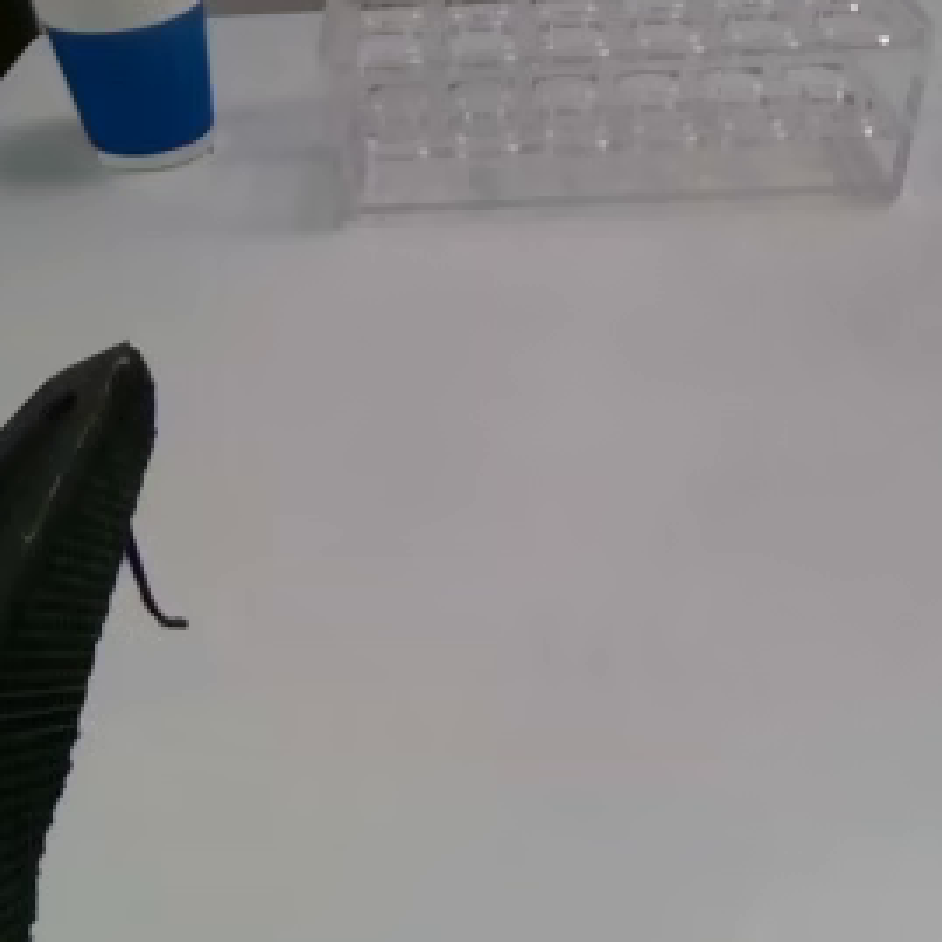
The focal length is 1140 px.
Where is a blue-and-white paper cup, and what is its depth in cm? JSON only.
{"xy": [127, 26], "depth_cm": 47.2}
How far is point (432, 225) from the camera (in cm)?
47.2
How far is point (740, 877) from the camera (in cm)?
25.6
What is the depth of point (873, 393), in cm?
37.8
